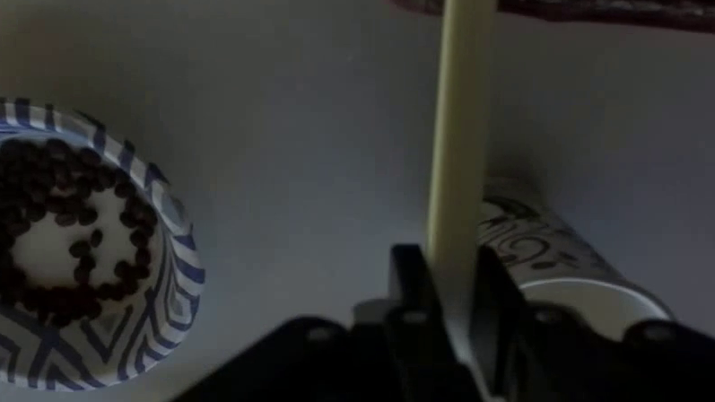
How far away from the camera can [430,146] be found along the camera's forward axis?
0.303 meters

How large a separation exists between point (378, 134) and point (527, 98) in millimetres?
66

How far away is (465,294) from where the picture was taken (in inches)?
6.30

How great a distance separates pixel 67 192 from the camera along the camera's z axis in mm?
305

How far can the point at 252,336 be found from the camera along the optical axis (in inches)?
13.76

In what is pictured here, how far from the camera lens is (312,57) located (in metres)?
0.286

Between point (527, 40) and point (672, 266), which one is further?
point (672, 266)

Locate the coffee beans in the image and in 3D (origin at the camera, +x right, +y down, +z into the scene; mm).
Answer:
(4, 210), at (-166, 4, 302)

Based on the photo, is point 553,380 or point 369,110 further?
point 369,110

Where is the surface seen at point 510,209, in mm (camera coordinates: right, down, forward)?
(59, 3, 258)

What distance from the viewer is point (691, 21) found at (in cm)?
27.2

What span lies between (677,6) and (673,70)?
31mm

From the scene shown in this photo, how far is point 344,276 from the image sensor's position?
333mm

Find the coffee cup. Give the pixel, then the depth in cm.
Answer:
[537,240], 22.3 cm

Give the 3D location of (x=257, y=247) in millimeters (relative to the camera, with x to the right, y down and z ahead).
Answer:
(-50, 23, 326)

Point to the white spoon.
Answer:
(463, 84)

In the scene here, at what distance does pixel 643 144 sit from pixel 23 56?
0.277m

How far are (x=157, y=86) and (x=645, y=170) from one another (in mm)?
223

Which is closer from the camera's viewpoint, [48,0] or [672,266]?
[48,0]

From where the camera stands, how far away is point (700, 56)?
286 mm
